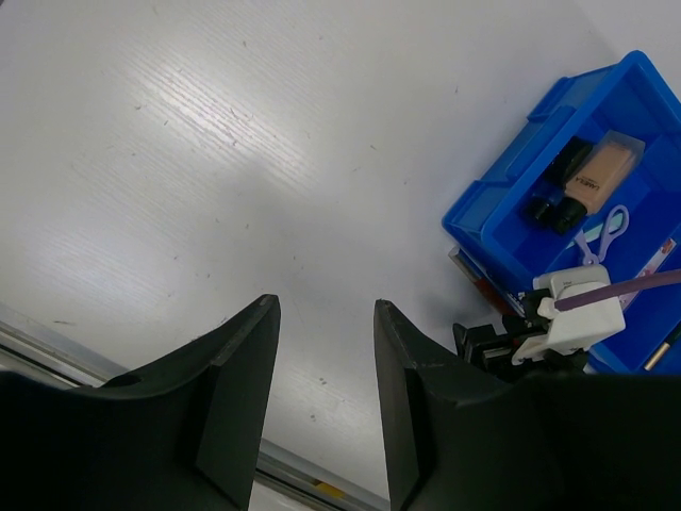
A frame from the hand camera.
How far from the spot at (414, 203) is the tan stub near (601, 176) in mm? -> ~161 mm
The spot at (158, 227) is how far from the spot at (139, 129) in mm? -> ~82 mm
In this picture, how far from the camera is the tan stub near (601, 176) in mm? -> ~356 mm
